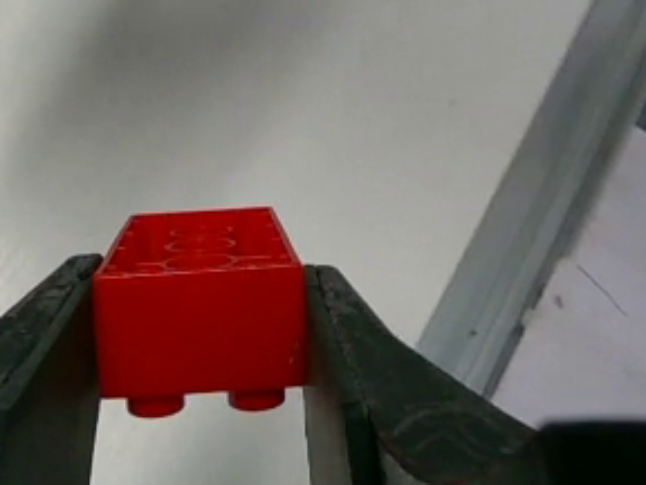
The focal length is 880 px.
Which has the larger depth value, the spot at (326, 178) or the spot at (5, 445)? Of the spot at (326, 178) and the spot at (5, 445), the one with the larger depth is the spot at (326, 178).
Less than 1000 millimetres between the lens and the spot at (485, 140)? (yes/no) Yes.
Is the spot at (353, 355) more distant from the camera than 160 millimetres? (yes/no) No.
